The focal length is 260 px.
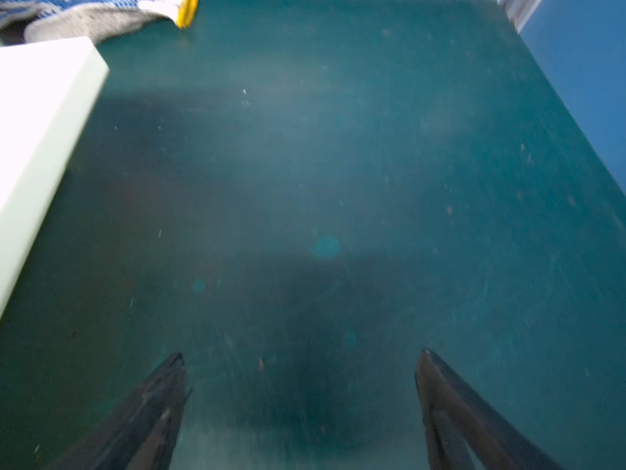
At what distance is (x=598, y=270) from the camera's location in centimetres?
20.4

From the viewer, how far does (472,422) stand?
0.229 feet

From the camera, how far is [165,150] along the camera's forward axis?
0.209 metres

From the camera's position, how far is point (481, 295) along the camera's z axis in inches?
7.34

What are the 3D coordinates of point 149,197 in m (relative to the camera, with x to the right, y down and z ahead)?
(-0.125, -0.026, 0.189)

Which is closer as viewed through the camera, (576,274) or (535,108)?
(576,274)

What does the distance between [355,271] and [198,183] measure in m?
0.135

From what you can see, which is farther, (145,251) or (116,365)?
(145,251)

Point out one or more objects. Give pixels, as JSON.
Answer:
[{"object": "blue-and-white patterned cloth", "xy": [81, 15]}]

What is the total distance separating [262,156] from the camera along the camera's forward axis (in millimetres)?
217

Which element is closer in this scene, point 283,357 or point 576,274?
point 283,357

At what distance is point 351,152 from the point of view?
0.228 m

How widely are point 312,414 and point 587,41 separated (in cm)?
40.4

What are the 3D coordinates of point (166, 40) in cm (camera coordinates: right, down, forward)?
(-16.1, -19.9, 26.8)

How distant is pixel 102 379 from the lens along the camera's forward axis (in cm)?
14.1

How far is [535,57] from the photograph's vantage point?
12.51 inches

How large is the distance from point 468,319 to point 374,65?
245 millimetres

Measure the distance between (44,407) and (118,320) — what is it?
49 millimetres
